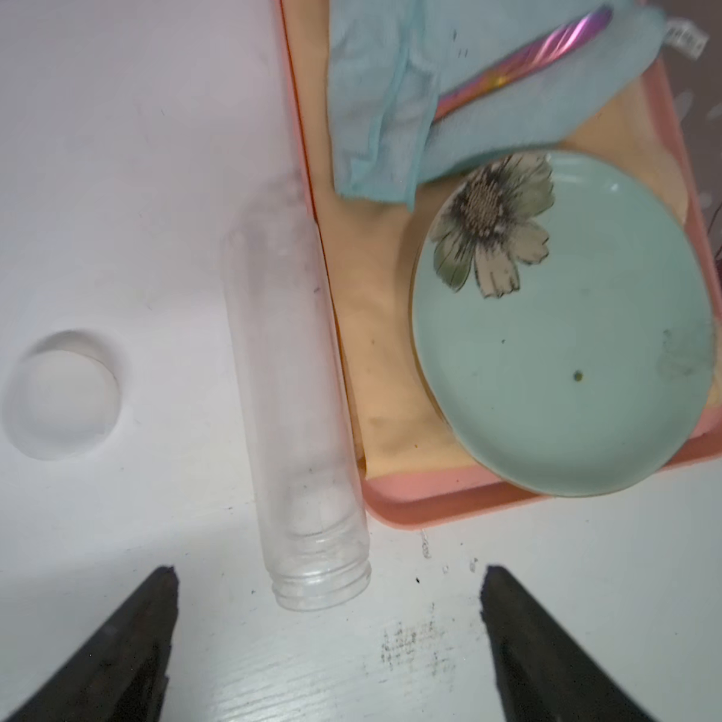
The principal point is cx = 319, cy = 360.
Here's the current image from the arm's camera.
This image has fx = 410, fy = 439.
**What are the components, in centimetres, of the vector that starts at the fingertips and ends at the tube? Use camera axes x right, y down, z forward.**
[-1.8, -2.5, 15.4]

